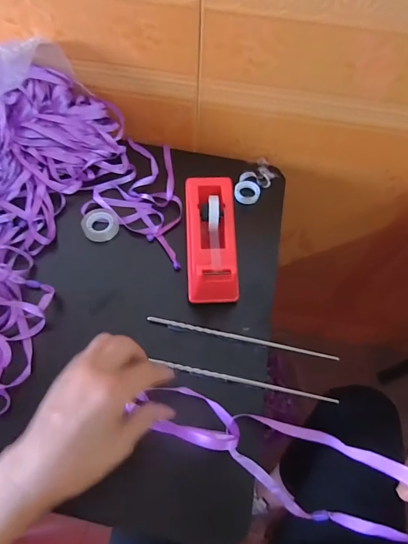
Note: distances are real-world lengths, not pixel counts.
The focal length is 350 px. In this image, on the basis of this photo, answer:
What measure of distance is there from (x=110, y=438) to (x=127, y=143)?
1.501 ft

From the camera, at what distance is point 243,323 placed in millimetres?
425

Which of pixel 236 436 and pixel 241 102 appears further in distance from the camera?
pixel 241 102

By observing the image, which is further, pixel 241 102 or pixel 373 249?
pixel 373 249

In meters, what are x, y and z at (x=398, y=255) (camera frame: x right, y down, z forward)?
(0.463, -0.039, 0.839)

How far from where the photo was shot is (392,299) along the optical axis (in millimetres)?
933

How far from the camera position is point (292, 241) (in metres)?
0.79

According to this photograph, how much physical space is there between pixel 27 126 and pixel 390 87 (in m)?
0.51

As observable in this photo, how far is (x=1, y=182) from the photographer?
49.5 cm

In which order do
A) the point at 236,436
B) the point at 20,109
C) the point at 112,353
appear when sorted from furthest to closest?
the point at 20,109, the point at 236,436, the point at 112,353

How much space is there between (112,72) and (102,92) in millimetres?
36

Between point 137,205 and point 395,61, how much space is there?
1.273 ft

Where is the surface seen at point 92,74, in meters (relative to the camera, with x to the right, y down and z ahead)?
(-0.168, -0.296, 0.521)

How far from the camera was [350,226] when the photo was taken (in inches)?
28.19

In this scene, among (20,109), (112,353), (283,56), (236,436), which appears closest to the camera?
(112,353)

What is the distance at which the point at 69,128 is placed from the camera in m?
0.51

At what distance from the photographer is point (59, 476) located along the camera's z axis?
0.24 m

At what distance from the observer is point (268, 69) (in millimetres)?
466

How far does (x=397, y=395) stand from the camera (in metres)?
1.15

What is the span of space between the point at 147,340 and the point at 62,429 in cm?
16.1

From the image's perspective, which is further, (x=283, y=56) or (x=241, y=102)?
(x=241, y=102)

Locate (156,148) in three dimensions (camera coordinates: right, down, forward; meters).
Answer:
(-0.077, -0.201, 0.567)

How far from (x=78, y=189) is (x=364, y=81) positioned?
0.43m
